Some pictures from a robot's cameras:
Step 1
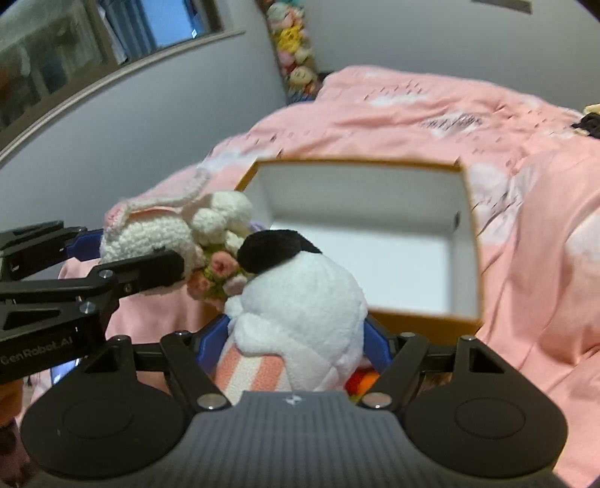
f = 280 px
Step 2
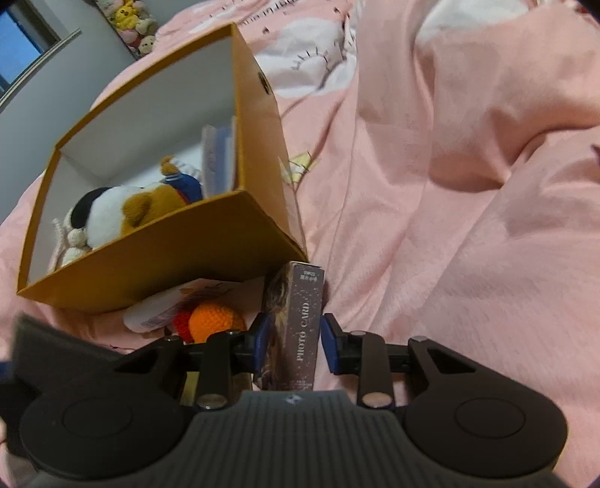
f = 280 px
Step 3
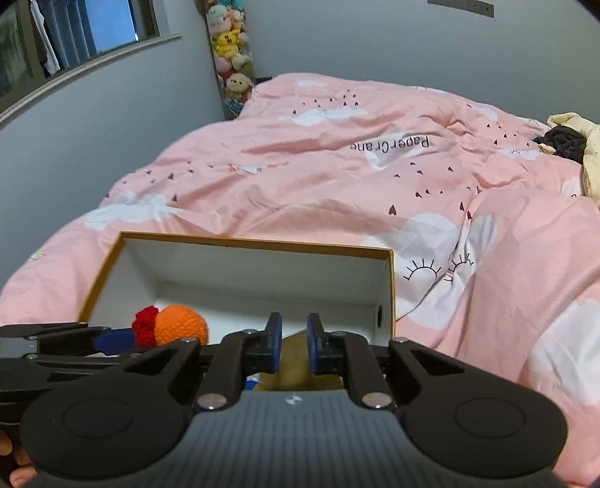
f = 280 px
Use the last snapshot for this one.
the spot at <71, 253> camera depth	29.5 centimetres
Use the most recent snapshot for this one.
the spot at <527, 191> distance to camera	26.9 centimetres
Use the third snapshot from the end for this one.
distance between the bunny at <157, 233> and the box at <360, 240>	31.9 centimetres
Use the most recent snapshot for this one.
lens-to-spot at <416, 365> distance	7.1 centimetres
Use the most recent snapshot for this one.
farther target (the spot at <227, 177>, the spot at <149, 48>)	the spot at <149, 48>
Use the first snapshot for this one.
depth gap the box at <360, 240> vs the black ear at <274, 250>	27.7 centimetres
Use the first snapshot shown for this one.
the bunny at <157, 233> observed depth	13.1 centimetres
